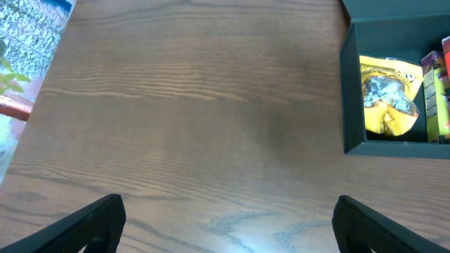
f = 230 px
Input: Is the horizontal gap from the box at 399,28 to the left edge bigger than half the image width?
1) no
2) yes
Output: 2
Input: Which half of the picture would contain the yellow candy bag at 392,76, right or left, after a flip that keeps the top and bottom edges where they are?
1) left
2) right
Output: 1
